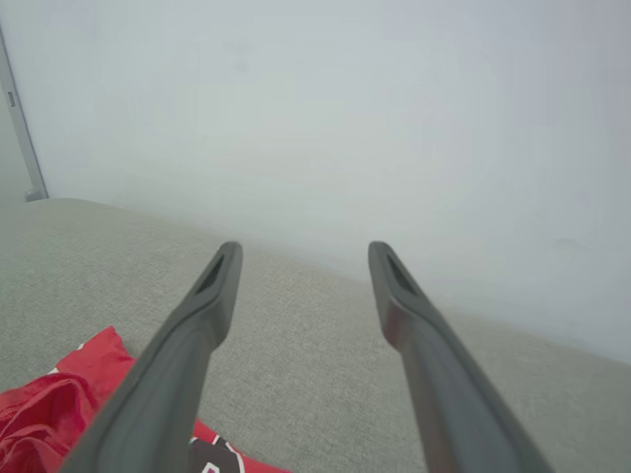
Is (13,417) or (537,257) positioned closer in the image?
(13,417)

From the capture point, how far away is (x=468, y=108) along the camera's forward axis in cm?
45.1

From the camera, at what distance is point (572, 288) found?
488 millimetres

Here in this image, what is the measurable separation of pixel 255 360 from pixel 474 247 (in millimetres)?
392

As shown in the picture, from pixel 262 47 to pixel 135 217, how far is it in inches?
14.55

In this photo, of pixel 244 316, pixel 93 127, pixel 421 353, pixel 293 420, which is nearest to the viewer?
pixel 421 353

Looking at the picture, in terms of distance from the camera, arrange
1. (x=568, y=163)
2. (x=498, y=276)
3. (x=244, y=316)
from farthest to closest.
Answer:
(x=498, y=276), (x=568, y=163), (x=244, y=316)

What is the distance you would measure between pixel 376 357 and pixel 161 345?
0.286m

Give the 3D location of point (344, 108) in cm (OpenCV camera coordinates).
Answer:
(4.5, -20.6, 51.2)

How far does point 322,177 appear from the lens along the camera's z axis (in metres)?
0.570

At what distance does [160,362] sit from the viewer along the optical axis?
0.212 ft

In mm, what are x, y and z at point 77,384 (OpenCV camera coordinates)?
(-150, 93, 192)

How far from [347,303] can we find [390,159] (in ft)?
0.818

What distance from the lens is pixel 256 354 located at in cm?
30.4

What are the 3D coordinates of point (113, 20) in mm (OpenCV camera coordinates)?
(-409, -439, 609)

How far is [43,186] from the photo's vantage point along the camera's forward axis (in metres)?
0.940

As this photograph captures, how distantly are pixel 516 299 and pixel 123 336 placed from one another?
0.556m

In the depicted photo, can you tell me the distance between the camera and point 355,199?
563mm

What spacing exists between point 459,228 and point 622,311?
0.853 feet

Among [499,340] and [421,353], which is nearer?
[421,353]

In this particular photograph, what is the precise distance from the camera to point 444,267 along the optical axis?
0.550 m

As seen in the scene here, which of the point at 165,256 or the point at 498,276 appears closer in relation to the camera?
the point at 165,256

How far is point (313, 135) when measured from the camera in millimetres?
546
